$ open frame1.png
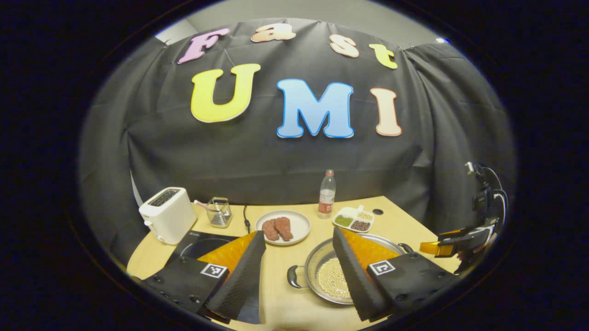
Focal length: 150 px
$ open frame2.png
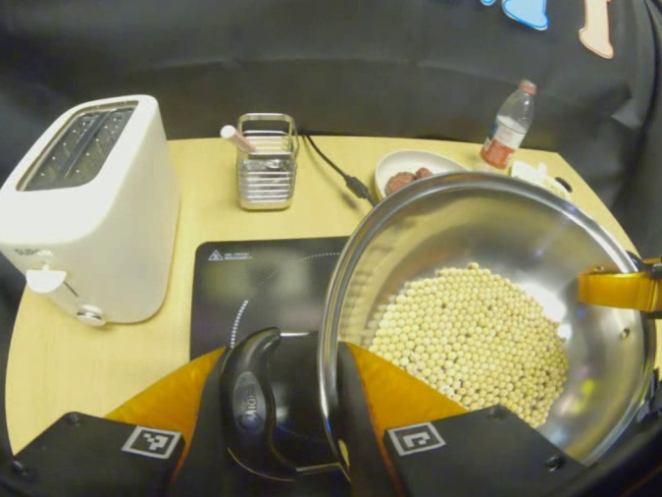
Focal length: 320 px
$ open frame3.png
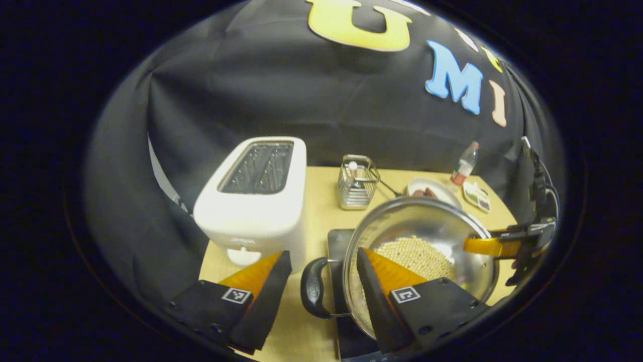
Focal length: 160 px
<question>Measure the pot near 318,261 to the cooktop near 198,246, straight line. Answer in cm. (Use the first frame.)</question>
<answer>Somewhere around 36.5 centimetres.</answer>
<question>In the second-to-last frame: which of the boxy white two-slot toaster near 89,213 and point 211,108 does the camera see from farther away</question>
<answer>Point 211,108 is further away.</answer>
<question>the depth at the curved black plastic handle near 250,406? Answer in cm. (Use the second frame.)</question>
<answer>That's 10.8 centimetres.</answer>
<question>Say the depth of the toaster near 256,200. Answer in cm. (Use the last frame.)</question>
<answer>Roughly 15.9 centimetres.</answer>
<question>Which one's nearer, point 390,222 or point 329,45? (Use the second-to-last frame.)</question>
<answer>point 390,222</answer>
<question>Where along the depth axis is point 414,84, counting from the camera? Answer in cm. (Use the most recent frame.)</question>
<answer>Maybe 34.5 centimetres.</answer>
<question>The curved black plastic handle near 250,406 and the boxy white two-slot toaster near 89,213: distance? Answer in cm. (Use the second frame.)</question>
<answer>That's roughly 17.3 centimetres.</answer>
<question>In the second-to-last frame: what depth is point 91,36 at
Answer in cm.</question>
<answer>Depth: 24.6 centimetres.</answer>
